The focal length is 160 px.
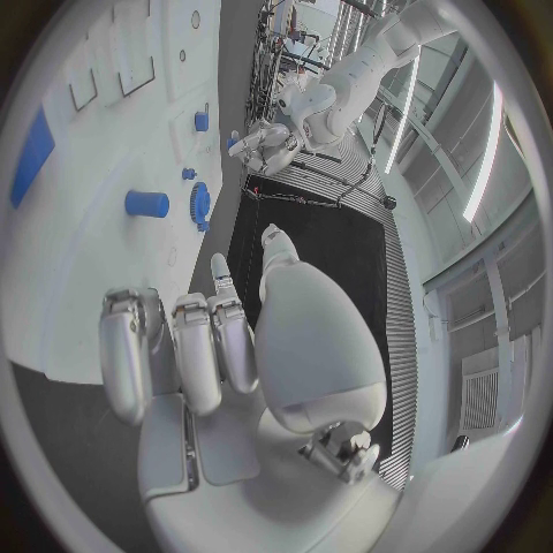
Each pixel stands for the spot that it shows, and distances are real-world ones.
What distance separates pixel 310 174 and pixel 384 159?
2.535 meters

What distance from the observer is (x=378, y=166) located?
208.6 centimetres

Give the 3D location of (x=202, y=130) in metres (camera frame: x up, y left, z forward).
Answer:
(0.169, 0.100, 0.173)

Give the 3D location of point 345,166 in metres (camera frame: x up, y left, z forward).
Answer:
(1.192, -0.995, 1.760)

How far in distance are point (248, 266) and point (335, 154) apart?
27.31 inches

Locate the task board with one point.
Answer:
(104, 230)

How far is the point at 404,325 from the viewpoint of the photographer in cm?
110.9

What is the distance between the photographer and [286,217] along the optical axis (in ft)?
3.513

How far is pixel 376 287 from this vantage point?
3.558 ft

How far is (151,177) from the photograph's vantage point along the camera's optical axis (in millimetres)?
123

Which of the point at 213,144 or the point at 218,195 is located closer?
the point at 213,144

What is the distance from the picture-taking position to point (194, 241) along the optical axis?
275mm

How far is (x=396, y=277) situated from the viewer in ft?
4.048

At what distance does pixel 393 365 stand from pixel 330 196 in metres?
1.259

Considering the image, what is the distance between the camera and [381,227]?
1.271 meters

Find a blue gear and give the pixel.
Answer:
(201,202)

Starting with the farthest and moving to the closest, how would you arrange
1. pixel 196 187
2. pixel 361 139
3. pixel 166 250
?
pixel 361 139 > pixel 196 187 > pixel 166 250

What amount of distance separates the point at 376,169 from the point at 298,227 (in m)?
1.995
